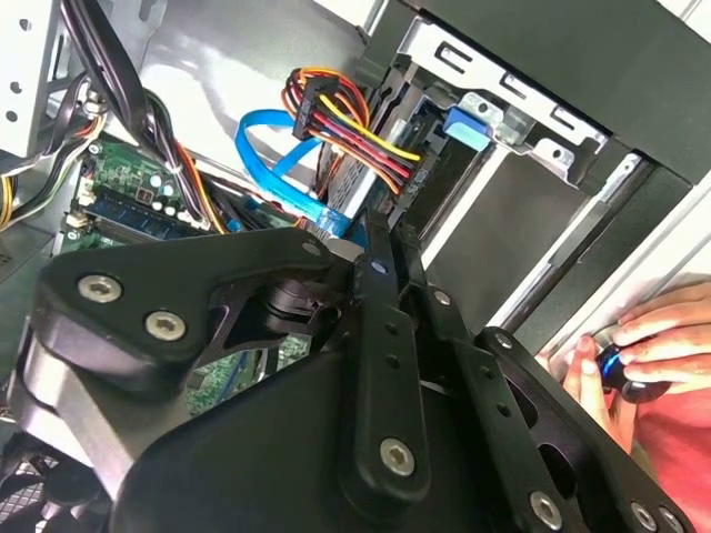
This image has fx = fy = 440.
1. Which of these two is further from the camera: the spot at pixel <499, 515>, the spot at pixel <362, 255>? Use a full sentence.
Looking at the spot at pixel <499, 515> and the spot at pixel <362, 255>, the one further back is the spot at pixel <362, 255>.
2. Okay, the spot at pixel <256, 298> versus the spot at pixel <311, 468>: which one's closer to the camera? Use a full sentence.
When the spot at pixel <256, 298> and the spot at pixel <311, 468> are compared by distance to the camera, the closer is the spot at pixel <311, 468>.
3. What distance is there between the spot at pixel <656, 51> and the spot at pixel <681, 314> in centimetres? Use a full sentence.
The real-world distance between the spot at pixel <656, 51> and the spot at pixel <681, 314> is approximately 32.6cm.
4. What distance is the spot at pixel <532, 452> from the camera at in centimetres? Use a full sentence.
The spot at pixel <532, 452> sits 7.7cm from the camera.
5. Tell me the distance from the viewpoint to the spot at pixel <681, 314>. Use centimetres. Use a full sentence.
In this image, the depth of the spot at pixel <681, 314> is roughly 37.9cm.
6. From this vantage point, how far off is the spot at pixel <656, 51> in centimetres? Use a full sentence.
The spot at pixel <656, 51> appears at a camera distance of 13.8cm.
